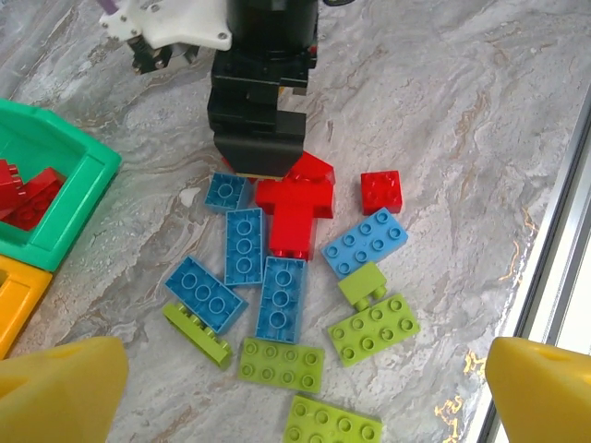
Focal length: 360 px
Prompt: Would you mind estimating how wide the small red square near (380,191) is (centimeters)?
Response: I'd put it at 3.2 cm.

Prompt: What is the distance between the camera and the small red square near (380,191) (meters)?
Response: It's roughly 0.299 m from the lens.

